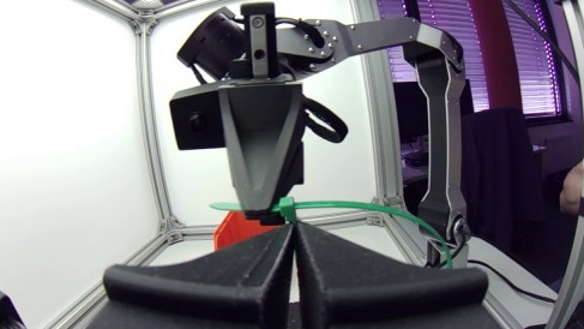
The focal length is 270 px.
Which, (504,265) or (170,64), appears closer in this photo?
(504,265)

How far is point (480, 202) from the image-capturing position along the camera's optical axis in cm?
89.3

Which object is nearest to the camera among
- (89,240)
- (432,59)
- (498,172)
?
(432,59)

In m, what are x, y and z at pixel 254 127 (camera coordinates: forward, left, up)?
(0.152, 0.021, 0.021)

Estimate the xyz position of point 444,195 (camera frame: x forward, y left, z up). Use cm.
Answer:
(37.3, -23.5, -4.9)

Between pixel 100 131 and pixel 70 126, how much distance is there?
0.373ft

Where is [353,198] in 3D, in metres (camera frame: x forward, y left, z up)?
(0.823, -0.189, -0.106)

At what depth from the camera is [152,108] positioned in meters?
0.800

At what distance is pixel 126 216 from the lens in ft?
2.188

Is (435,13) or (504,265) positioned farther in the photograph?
(435,13)

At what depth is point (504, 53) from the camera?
165.3 centimetres

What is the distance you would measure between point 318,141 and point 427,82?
444 mm

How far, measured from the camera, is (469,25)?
2208 millimetres

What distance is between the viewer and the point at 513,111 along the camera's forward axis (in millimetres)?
843

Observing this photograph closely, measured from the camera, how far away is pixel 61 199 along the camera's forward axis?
1.431 ft

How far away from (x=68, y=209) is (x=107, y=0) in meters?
0.583

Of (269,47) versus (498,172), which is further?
(498,172)

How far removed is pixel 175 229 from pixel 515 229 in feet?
4.492

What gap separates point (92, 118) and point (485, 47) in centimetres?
273.8

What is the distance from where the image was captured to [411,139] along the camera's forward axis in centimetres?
178.6

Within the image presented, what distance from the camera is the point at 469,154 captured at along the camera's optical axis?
86.9 centimetres

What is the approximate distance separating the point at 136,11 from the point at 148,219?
691 millimetres

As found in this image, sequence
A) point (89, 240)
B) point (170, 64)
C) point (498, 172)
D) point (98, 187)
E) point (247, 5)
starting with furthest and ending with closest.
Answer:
point (498, 172) > point (170, 64) > point (98, 187) > point (89, 240) > point (247, 5)
